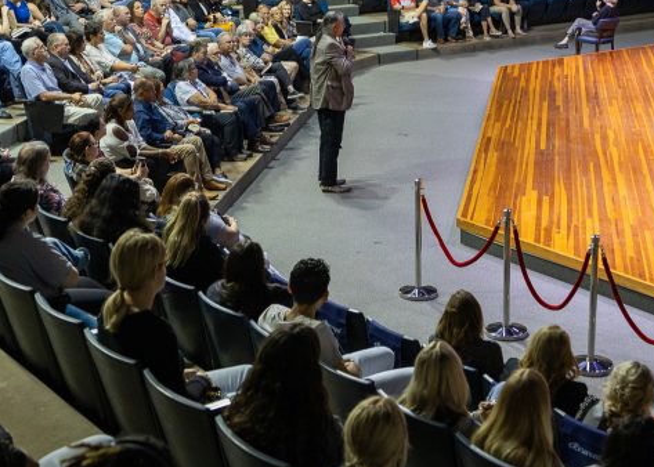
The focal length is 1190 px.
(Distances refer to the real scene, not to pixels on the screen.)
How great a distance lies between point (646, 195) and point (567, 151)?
138 cm

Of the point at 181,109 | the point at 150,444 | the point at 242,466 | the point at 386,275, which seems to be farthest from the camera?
the point at 181,109

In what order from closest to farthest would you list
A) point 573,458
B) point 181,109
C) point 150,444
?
point 150,444, point 573,458, point 181,109

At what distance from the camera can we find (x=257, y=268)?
4770mm

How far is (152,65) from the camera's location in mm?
10408

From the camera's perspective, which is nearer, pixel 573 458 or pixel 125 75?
pixel 573 458

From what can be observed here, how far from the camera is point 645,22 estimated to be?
56.0 ft

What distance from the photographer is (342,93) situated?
29.0 feet

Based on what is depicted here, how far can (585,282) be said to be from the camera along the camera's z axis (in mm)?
7074

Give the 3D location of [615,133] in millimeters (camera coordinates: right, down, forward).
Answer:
(2457, -854, 10099)

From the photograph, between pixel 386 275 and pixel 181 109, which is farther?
pixel 181 109

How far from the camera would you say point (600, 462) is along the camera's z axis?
344cm

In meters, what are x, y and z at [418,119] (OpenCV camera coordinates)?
(0.89, -1.11, 11.50)

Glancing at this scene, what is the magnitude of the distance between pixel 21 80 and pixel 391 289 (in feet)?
11.2

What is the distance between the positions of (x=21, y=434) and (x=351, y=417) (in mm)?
1347

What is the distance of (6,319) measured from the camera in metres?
4.56

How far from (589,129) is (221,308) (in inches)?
252

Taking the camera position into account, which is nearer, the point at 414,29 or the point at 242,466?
the point at 242,466

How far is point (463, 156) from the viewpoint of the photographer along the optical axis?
32.9 ft

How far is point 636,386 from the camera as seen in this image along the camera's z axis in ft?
12.7

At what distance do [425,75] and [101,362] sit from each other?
10528 millimetres

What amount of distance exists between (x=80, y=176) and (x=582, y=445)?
10.1ft

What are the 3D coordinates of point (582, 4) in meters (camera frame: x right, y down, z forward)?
(3.65, -3.27, 16.89)
